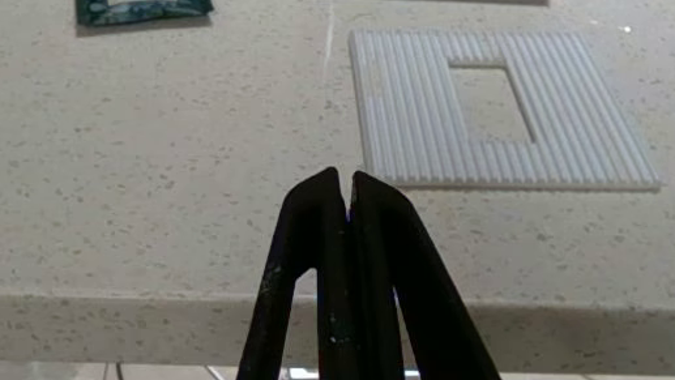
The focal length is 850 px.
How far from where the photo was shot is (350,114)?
41.5cm

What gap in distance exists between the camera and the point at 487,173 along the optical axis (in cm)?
38.2

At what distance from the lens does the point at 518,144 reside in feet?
1.32

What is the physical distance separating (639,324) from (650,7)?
0.842 ft

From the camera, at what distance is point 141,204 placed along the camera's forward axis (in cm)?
35.2

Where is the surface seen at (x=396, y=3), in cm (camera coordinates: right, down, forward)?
(3.2, -10.7, 50.7)

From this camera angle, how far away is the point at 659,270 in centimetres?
34.3

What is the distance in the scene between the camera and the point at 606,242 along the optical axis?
355mm

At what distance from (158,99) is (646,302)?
23.6 centimetres

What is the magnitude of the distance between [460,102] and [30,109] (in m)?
0.21

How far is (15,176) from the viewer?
14.20 inches

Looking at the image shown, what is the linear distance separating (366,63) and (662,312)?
0.20 m

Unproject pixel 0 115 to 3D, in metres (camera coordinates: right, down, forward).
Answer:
(-0.159, -0.035, 0.395)

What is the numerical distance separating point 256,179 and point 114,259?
0.245ft

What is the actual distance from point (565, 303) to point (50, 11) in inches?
12.76

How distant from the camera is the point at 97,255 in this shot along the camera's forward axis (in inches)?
12.85

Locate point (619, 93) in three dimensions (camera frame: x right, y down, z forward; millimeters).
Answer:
(140, -47, 445)

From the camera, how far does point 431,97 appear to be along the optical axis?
428 millimetres
